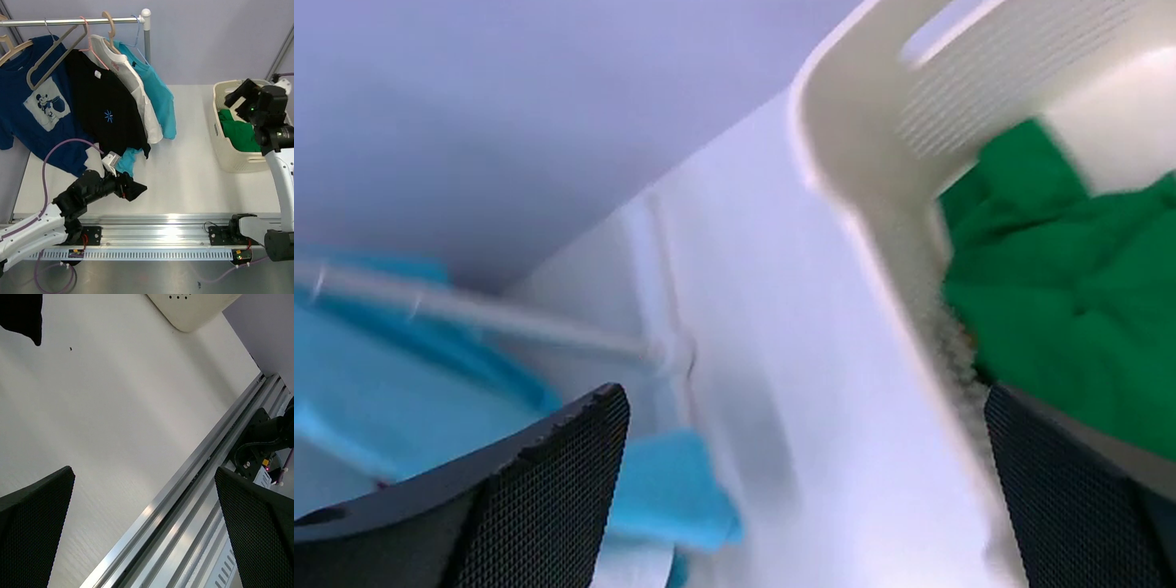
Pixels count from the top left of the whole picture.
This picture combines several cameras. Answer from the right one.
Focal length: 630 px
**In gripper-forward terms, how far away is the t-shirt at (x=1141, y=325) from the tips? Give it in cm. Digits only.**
11.1

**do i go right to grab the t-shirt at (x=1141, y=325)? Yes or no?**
Yes

